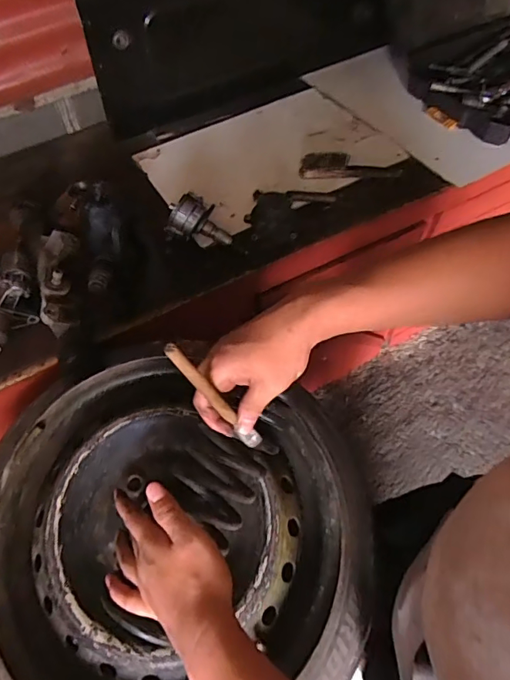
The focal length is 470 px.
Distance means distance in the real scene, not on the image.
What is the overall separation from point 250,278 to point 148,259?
0.211m

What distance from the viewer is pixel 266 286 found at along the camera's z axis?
3.091ft

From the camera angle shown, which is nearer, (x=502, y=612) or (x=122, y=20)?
(x=502, y=612)

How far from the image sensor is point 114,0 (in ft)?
2.876

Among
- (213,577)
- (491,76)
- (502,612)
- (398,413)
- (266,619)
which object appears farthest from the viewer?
(398,413)

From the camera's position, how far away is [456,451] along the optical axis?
1.377 m

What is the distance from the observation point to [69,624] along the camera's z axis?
0.478m

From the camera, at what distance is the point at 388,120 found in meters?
1.119

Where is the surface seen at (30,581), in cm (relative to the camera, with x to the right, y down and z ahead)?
(-24.3, 25.9, 51.3)

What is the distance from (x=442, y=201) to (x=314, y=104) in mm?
418

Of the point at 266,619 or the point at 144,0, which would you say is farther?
the point at 144,0

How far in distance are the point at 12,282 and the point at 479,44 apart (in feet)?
3.959

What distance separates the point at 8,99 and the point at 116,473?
88.2cm

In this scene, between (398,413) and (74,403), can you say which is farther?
(398,413)

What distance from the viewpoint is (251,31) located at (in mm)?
1134

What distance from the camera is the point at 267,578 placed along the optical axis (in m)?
0.500

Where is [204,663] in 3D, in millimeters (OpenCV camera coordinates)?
(-36, 222, 339)

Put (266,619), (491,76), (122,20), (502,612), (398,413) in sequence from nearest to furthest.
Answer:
(502,612) < (266,619) < (122,20) < (491,76) < (398,413)

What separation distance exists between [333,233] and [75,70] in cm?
66.4

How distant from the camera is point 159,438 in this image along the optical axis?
57.6 centimetres

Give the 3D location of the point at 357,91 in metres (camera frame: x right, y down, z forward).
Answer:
(0.255, -0.625, 1.162)

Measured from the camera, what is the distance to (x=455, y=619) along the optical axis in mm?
331

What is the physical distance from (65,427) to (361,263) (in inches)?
27.18
